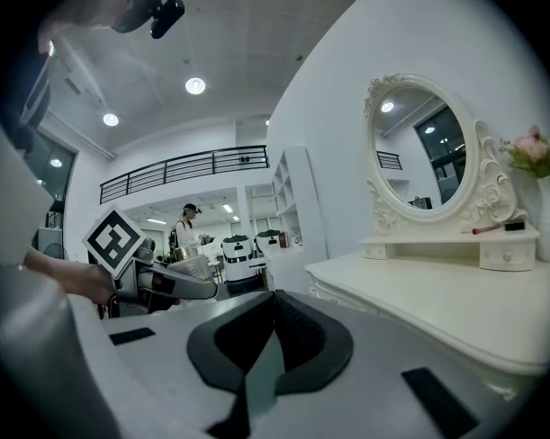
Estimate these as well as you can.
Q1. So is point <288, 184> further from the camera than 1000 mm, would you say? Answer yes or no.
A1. yes

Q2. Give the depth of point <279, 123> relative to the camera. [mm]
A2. That's 2236 mm.

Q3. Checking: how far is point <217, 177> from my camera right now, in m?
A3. It's about 3.327 m away.

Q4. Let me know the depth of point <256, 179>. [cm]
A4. Point <256, 179> sits about 345.7 cm away.

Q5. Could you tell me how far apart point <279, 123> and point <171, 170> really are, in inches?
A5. Looks like 128.6 in.

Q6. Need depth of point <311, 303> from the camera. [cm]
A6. Maybe 8.1 cm.

